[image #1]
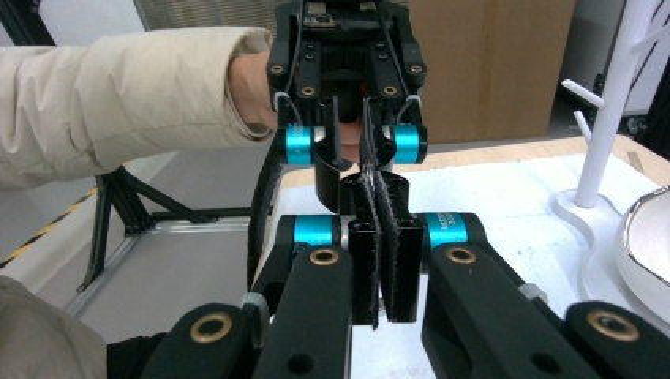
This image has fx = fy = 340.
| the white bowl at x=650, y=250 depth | 11.5 inches |
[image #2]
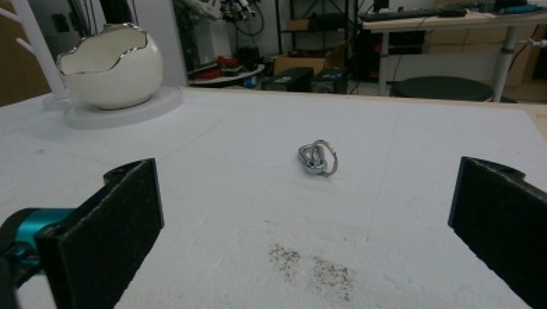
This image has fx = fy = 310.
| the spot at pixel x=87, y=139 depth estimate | 14.5 inches |
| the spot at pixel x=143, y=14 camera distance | 83.7 inches |
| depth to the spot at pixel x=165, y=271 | 6.7 inches |
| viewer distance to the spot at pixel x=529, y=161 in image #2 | 9.3 inches |
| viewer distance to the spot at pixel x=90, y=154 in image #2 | 12.8 inches |
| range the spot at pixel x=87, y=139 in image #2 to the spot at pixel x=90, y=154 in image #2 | 2.2 inches |
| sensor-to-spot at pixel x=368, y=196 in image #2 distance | 8.5 inches |
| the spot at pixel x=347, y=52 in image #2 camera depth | 108.4 inches |
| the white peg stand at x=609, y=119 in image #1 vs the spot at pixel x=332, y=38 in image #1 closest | the spot at pixel x=332, y=38 in image #1 |
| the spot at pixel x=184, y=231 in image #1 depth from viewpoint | 60.9 inches |
